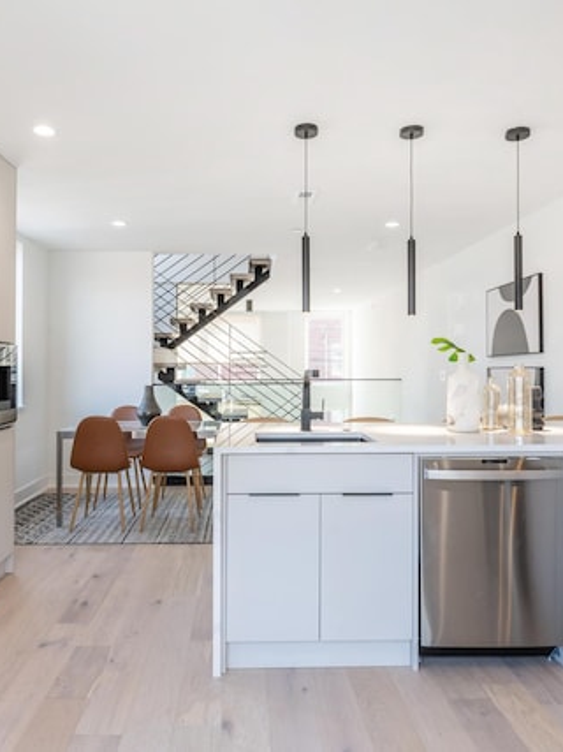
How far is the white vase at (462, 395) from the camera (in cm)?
274.4
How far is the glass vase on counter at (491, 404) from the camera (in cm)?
287.7
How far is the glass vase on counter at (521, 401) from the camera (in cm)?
276.6
